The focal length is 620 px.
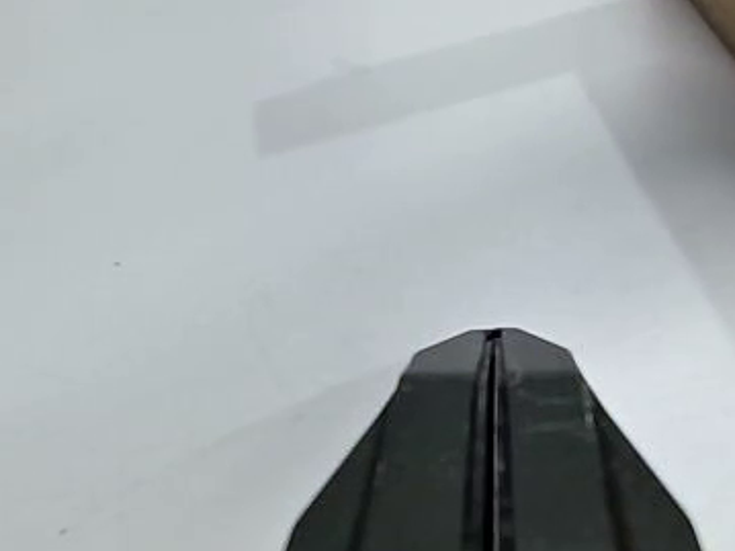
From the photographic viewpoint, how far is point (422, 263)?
0.393ft

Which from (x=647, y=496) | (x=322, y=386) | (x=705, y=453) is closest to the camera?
(x=647, y=496)

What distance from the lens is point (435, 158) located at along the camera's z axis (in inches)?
5.37

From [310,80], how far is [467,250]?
0.072 m

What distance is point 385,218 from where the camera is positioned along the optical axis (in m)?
0.129

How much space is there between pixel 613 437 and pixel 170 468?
0.241ft

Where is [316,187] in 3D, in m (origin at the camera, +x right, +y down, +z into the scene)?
(-0.011, -0.019, 0.140)

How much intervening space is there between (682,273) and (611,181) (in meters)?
0.026

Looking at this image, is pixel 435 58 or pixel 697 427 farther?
pixel 435 58

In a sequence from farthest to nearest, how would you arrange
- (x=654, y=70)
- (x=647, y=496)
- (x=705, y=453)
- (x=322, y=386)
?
(x=654, y=70), (x=322, y=386), (x=705, y=453), (x=647, y=496)

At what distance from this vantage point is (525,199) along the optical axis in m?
0.123

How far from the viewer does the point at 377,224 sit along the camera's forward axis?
0.129 meters

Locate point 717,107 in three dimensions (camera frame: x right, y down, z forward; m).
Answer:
(0.074, -0.036, 0.123)

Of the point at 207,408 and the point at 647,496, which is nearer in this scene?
the point at 647,496

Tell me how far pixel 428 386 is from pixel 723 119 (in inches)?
3.61

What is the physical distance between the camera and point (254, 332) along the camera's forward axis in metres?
0.120

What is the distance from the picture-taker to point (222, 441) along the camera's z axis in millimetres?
108

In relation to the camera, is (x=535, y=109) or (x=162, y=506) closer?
(x=162, y=506)

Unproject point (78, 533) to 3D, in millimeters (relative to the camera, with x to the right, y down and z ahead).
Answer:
(-44, 40, 105)

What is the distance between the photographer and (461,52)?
15.7cm

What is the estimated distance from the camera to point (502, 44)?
0.155m
